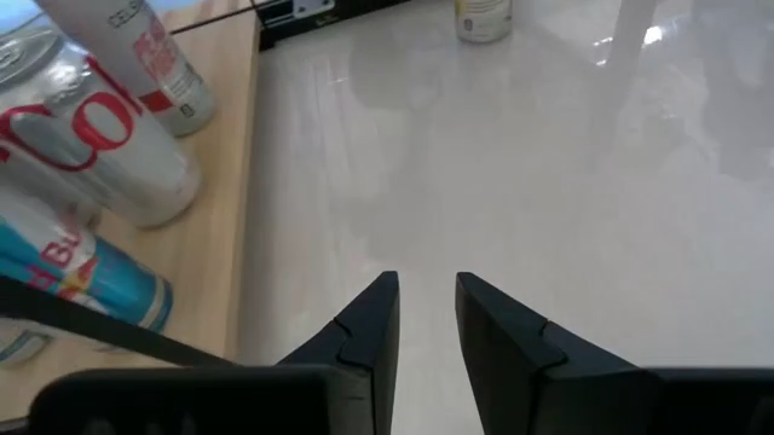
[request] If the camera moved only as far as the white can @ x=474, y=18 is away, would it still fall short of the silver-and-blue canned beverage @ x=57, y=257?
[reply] no
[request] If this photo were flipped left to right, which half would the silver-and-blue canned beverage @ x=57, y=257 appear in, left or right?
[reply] right
